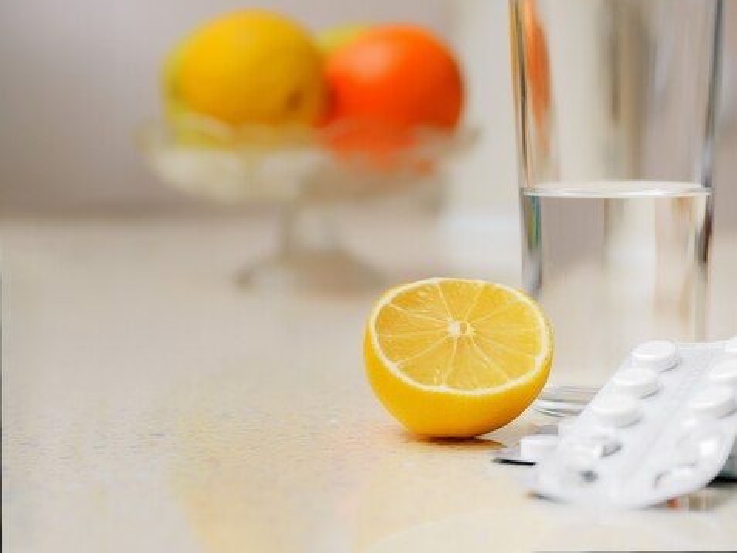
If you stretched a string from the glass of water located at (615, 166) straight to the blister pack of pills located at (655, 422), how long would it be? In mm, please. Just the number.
140
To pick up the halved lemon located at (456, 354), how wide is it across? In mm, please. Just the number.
60
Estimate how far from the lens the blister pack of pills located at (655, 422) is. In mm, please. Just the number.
610
